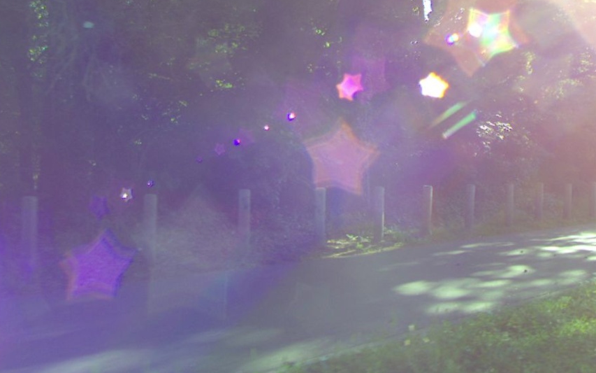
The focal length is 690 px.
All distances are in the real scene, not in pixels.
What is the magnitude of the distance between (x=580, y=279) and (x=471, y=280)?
45.0 inches

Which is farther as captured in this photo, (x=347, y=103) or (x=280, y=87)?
(x=347, y=103)

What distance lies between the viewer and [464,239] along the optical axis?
1292 centimetres

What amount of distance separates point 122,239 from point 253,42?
5.37m

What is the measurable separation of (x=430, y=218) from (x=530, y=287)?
21.7ft

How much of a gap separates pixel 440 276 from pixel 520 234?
5292mm

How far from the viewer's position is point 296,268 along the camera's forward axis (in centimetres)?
888

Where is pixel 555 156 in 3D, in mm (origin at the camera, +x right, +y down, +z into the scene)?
(8635, -1035, 25869)

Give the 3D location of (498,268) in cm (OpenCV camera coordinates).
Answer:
(260, 104, 994)

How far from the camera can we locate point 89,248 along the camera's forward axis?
874 cm

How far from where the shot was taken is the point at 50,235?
9.68 metres

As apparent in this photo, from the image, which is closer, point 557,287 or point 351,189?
point 557,287

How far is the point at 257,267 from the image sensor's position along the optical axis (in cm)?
880

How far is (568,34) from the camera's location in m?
18.9

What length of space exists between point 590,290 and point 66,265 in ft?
18.4

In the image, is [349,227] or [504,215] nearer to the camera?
[349,227]

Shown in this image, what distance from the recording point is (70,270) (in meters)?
7.47

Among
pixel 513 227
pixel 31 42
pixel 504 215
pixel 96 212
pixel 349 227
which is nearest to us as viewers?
pixel 31 42

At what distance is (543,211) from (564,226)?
1.11m

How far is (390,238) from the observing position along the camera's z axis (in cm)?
1227

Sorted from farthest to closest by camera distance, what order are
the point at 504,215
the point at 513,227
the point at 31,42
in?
the point at 504,215, the point at 513,227, the point at 31,42

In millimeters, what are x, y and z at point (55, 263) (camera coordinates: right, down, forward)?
(-2770, 858, 7621)

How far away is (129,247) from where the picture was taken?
9289 millimetres
